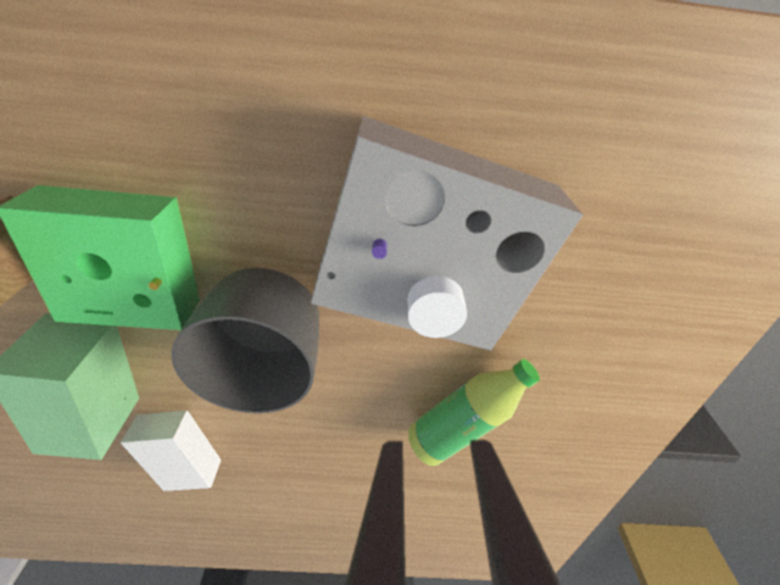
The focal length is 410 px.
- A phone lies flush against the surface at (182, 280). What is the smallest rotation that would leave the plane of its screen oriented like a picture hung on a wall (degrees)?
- ~0°
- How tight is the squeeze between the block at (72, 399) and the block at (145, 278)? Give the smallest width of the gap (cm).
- ~3.8 cm
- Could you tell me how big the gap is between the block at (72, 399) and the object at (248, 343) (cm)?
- ~11.0 cm
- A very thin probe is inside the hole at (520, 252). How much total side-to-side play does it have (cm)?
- ~4.1 cm
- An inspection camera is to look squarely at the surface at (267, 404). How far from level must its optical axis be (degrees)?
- ~1°
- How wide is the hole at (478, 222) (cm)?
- ~2.1 cm
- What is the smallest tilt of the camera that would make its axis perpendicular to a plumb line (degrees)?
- ~53°
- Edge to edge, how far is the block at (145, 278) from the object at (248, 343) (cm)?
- ~0.7 cm
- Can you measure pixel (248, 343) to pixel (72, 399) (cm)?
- ~17.3 cm
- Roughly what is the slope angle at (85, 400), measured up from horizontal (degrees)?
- ~90°
